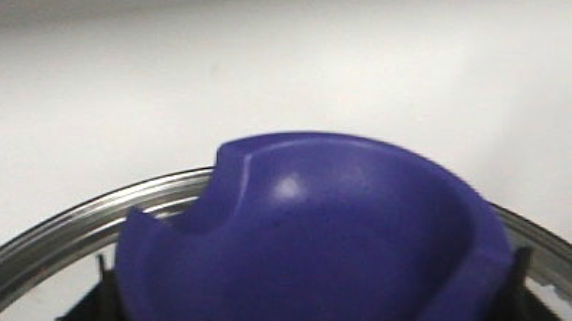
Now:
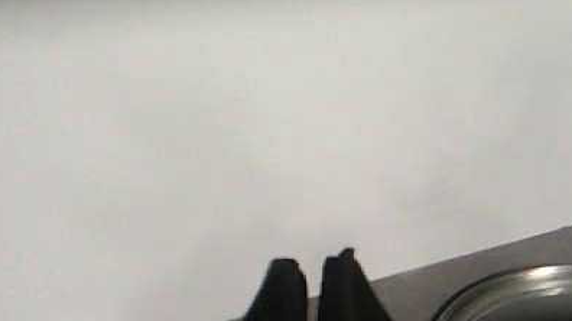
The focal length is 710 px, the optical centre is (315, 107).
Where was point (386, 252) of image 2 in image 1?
hidden
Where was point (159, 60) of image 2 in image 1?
[330, 95]
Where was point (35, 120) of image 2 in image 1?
hidden
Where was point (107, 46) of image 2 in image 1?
[276, 84]
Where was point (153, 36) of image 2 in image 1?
[325, 70]
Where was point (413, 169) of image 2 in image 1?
out of view
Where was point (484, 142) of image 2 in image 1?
out of view
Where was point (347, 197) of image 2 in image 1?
hidden
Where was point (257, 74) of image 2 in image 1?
[435, 105]
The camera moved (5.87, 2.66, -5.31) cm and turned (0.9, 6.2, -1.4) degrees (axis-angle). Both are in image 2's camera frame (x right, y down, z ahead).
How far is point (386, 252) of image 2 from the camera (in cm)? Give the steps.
Same point in image 1: hidden, so can't triangulate
Depth ≈ 54.8 cm
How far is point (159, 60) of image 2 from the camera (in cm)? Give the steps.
Same point in image 1: (330, 95)
Lens distortion: small
Without the rotation = (330, 95) rotated by (-0.9, -6.2, 1.4) degrees = (253, 106)
Disparity in x = 253 − 159 = 94 px
Pixels from centre = 253 − 315 = -62 px
Depth = (focal length × move right − pixels from centre × move ahead) ÷ disparity = (710 × 5.87 − (-62) × (-5.31)) ÷ 94 = (4167.7 − 329.22) ÷ 94 = 3838.48 ÷ 94 = 40.8 cm
